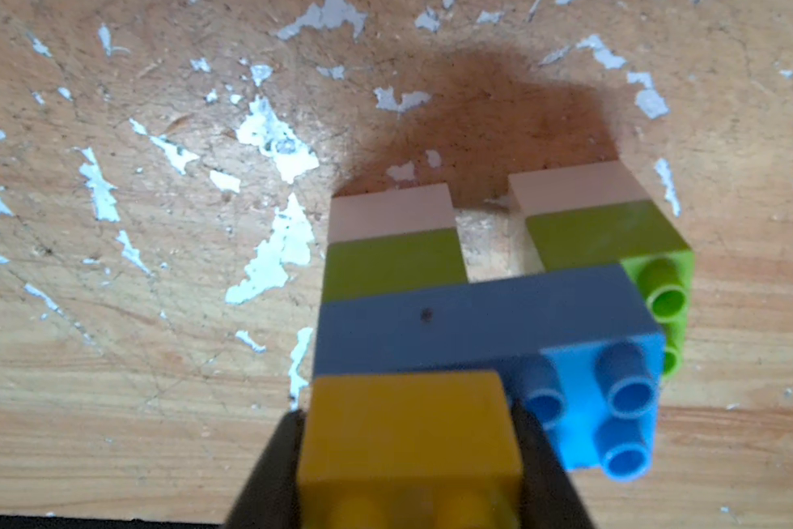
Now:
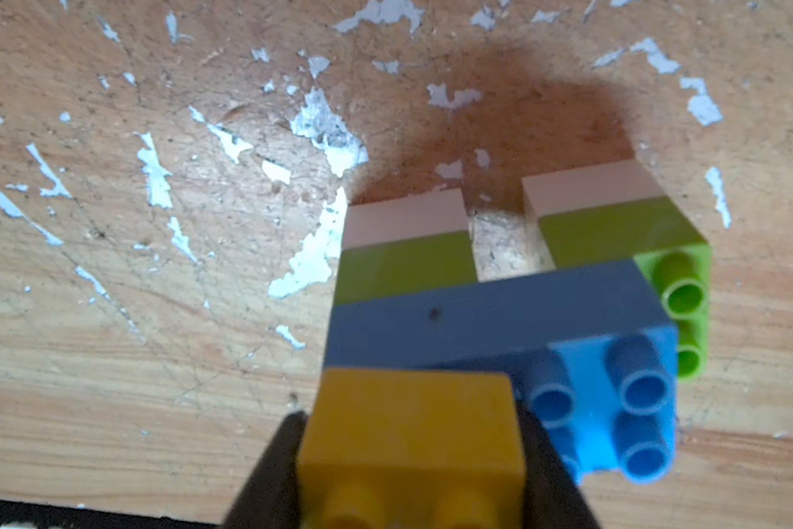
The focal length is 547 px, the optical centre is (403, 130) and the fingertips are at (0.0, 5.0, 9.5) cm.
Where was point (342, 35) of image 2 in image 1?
[284, 42]
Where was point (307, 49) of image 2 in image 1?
[248, 58]
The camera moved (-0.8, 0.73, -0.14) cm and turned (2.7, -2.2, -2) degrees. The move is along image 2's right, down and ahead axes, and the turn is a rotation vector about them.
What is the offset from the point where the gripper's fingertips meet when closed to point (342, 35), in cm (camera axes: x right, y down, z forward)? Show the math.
Same point in image 1: (284, 42)
Lens distortion: small
Without the rotation = (284, 42) rotated by (-2.7, 2.2, 2) degrees = (309, 65)
Shift in x = 309 - 342 = -33 px
Pixels from centre = 309 - 403 = -94 px
Depth = (focal length × move right - pixels from centre × move ahead) / shift = (547 × (-0.8) - (-94) × (-0.14)) / (-33) = (-437.6 - 13.16) / (-33) = -450.76 / (-33) = 13.7 cm
Right of the camera ≈ -1.5 cm
Down from the camera ≈ -2.2 cm
Offset = (right, down, depth) - fingertips = (-1.5, -2.2, 13.7) - (0.0, 5.0, 9.5) = (-1.5, -7.2, 4.2) cm
Between the fingers? no
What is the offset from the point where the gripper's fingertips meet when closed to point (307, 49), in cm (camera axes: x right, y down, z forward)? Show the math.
Same point in image 1: (248, 58)
Lens distortion: small
Without the rotation = (248, 58) rotated by (-2.7, 2.2, 2) degrees = (273, 80)
Shift in x = 273 - 307 = -34 px
Pixels from centre = 273 - 403 = -130 px
Depth = (focal length × move right - pixels from centre × move ahead) / shift = (547 × (-0.8) - (-130) × (-0.14)) / (-34) = (-437.6 - 18.2) / (-34) = -455.8 / (-34) = 13.4 cm
Right of the camera = (x - centre x) × depth / focal length = (307 - 403) × 13.4 / 547 = -2.4 cm
Down from the camera = (y - centre y) × depth / focal length = (49 - 130) × 13.4 / 547 = -2.0 cm
Offset = (right, down, depth) - fingertips = (-2.4, -2.0, 13.4) - (0.0, 5.0, 9.5) = (-2.4, -7.0, 3.9) cm
Between the fingers? no
